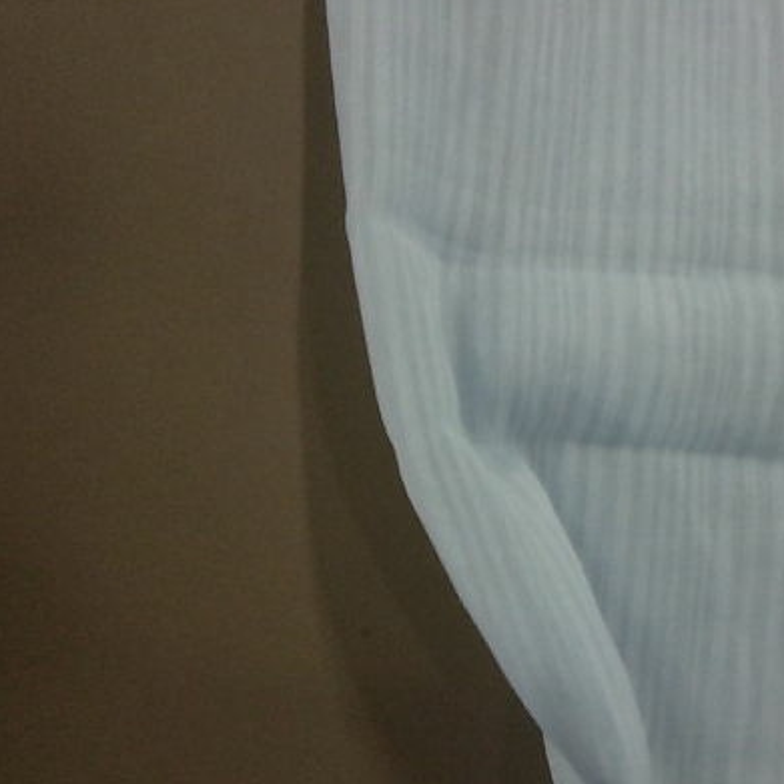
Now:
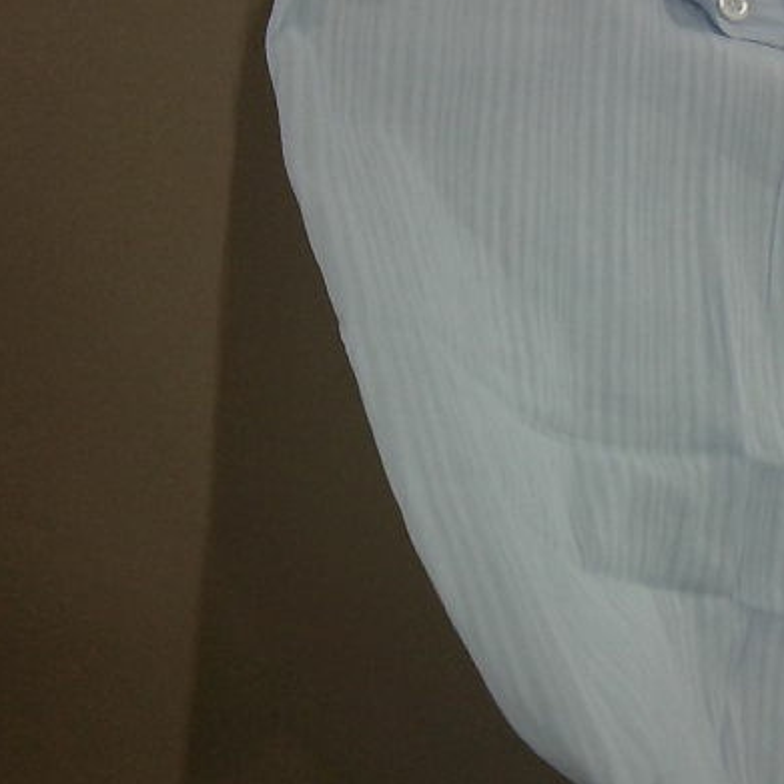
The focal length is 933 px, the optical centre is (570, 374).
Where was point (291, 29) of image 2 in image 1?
out of view
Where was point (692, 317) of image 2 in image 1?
out of view
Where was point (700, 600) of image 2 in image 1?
out of view
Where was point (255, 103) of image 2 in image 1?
out of view
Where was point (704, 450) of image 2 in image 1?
out of view
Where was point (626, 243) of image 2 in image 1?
out of view
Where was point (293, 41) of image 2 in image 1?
out of view
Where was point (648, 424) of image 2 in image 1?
out of view
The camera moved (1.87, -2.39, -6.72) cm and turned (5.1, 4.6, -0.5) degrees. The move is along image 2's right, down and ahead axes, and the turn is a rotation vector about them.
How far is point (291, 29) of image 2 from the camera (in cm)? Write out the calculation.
In image 1: out of view, so can't triangulate
Depth ≈ 29.1 cm
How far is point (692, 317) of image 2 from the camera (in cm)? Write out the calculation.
In image 1: out of view, so can't triangulate
Depth ≈ 29.5 cm
